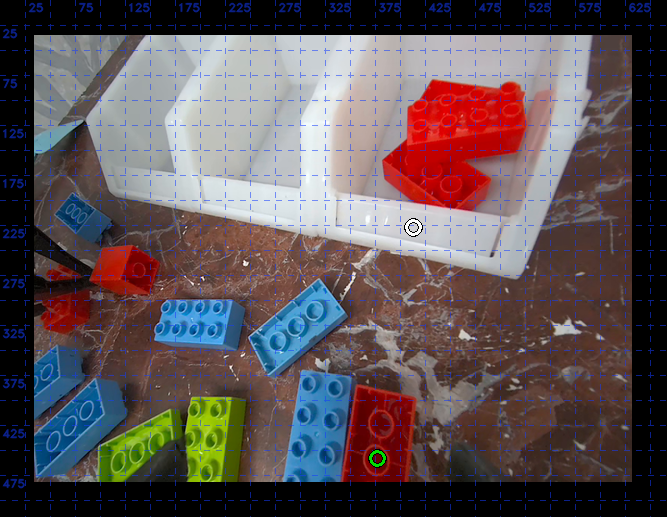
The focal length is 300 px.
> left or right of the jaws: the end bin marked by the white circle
right
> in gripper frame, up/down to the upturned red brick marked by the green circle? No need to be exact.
down by 2in
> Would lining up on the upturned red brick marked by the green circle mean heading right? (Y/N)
Y
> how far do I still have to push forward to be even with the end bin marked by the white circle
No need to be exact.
4in
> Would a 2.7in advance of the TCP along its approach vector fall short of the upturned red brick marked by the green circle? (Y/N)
N
